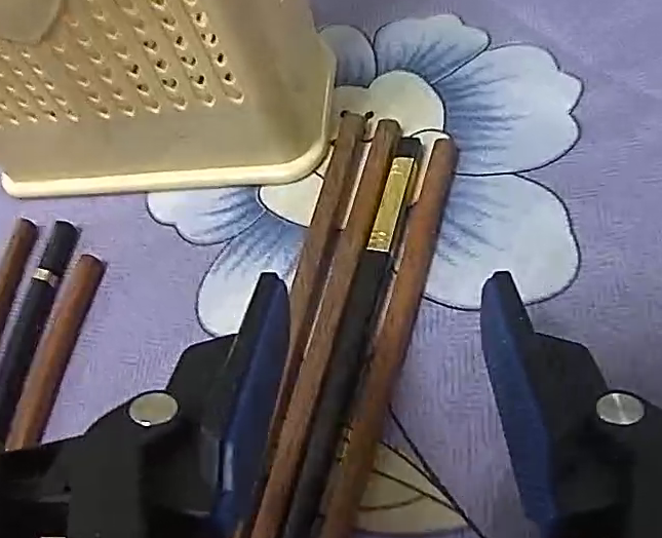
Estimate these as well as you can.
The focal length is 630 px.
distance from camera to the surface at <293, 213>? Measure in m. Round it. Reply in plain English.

Depth: 0.19 meters.

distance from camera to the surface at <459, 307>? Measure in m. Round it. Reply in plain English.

Depth: 0.16 meters.

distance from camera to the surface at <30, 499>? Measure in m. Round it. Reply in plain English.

Depth: 0.08 meters.

